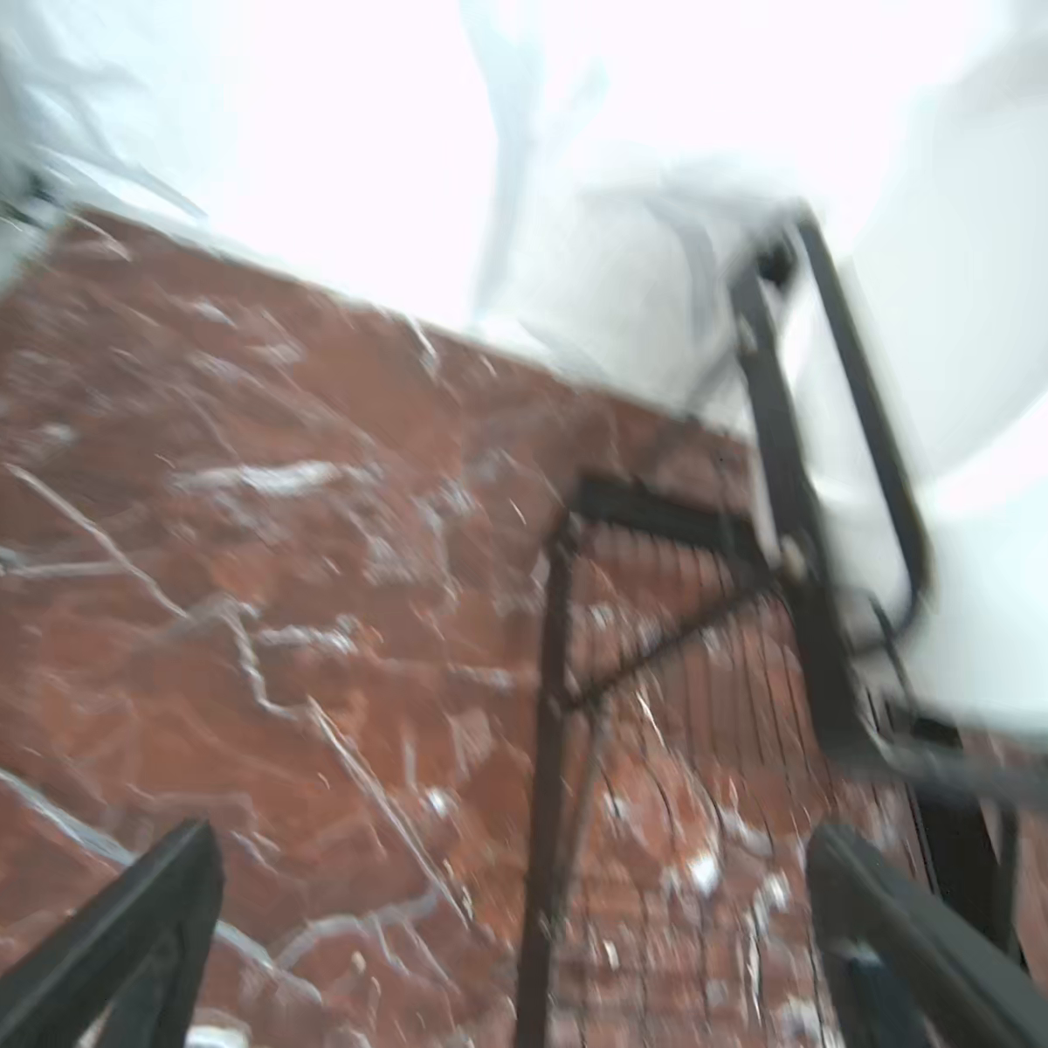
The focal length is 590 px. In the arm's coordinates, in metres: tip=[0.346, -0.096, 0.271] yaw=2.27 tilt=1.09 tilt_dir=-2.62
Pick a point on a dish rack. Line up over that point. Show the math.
Dish rack: at (718, 733)
Where the gripper would land: (344, 925)
Error right in the picture ≈ 0.243 m
Error up in the picture ≈ 0.108 m
Picture right, in the arm's axes = (cos(yaw), sin(yaw)) = (cos(2.27), sin(2.27)) = (-0.644, 0.765)
Picture up, in the arm's axes = (-sin(yaw), cos(yaw)) = (-0.765, -0.644)
Move = error right × picture right + error up × picture up = 0.243 × (-0.644, 0.765) + 0.108 × (-0.765, -0.644) = (-0.239, 0.116) m
Goal = tip + move = (0.346, -0.096) + (-0.239, 0.116) = (0.107, 0.020) m
Length of the move = √((-0.239)² + 0.116²) = 0.266 m
Lined up already (within 0.02 m)? 0.266 ≥ 0.02, so no
